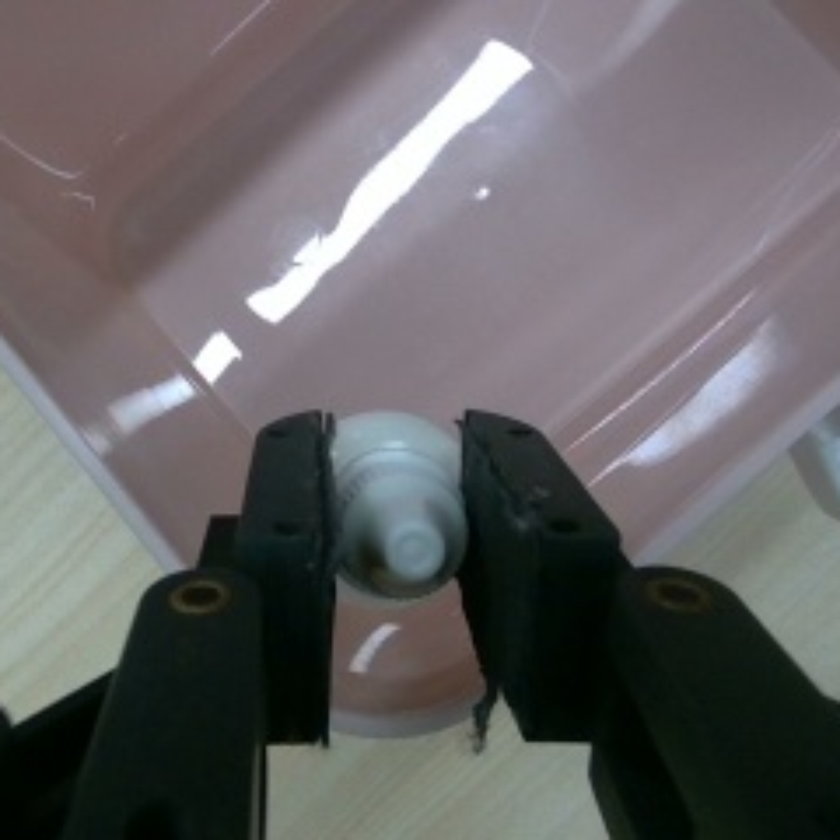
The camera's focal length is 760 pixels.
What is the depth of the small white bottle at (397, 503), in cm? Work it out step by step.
Actual span ≈ 2.3 cm
Edge pixels: (393, 416), (403, 597)
Span in pixels = sqrt((403 - 393)^2 + (597 - 416)^2) = 181 px
Distance from the camera = focal length * actual span / span in pixels = 760 * 2.3 / 181 = 9.7 cm
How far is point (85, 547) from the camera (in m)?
0.24
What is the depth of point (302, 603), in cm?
7.1
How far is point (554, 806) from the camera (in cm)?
22.6
